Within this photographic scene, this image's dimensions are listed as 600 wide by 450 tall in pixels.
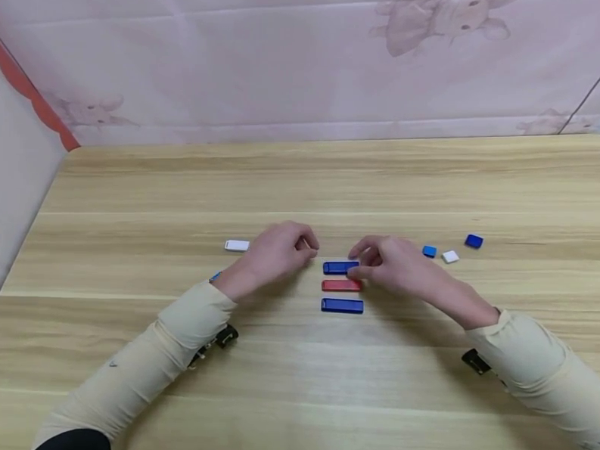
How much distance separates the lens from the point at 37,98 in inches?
23.57

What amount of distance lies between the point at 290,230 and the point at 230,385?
0.23 m

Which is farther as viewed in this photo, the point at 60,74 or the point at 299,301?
the point at 60,74

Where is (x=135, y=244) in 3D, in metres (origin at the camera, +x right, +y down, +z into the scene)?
(-0.269, 0.036, 0.570)

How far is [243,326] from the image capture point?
48.7cm

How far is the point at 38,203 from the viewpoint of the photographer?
61.5 cm

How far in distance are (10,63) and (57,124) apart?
13.0 centimetres

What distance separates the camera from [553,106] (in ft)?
2.16

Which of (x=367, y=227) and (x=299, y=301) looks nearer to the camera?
(x=299, y=301)

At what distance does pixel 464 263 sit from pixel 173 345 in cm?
41.6

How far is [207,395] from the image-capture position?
0.43 m

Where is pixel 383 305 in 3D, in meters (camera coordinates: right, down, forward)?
(0.114, 0.123, 0.510)

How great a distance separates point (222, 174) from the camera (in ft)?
2.14

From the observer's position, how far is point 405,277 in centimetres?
42.5

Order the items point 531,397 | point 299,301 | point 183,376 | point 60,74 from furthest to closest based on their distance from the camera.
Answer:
point 60,74 → point 299,301 → point 183,376 → point 531,397

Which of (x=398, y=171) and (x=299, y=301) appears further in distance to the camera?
(x=398, y=171)

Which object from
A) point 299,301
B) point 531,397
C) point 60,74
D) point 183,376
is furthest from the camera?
point 60,74

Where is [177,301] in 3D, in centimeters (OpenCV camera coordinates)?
(-13.4, 9.3, 38.1)

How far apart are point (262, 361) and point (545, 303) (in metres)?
0.38

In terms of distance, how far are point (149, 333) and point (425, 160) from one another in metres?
0.54

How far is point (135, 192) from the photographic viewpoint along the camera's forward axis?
632 millimetres

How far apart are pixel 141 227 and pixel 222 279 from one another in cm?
26.7

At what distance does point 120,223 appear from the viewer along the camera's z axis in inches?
23.42
